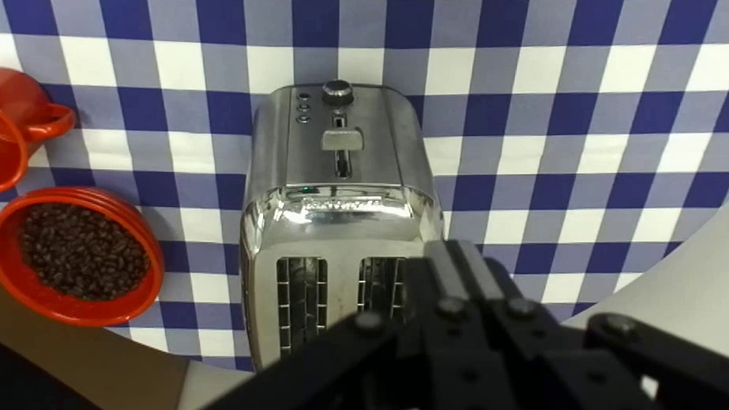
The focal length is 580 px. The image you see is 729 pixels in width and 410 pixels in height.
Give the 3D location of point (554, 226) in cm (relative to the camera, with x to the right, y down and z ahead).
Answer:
(19.7, 2.3, 61.4)

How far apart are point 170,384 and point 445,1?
0.962 metres

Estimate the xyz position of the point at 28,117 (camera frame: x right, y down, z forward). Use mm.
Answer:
(-284, -74, 480)

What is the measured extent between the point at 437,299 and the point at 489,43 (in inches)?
16.57

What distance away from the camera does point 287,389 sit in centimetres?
9.8

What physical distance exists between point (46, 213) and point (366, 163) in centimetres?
34.3

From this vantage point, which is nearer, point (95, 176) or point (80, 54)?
point (80, 54)

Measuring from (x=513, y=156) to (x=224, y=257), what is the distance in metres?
0.320

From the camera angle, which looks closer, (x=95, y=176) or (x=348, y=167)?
(x=348, y=167)

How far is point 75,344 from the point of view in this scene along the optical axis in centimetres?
102.9

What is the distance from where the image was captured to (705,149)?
57.6cm

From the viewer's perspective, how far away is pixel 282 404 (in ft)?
0.308

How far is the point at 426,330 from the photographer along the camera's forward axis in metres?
0.120

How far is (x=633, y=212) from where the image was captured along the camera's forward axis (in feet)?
1.995

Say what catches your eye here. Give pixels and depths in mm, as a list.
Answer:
- small lever (342,139): 399 mm
- round knob (337,92): 472 mm

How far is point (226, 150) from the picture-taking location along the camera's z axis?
0.559 meters

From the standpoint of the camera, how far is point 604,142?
22.29 inches

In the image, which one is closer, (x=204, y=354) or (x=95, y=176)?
(x=95, y=176)
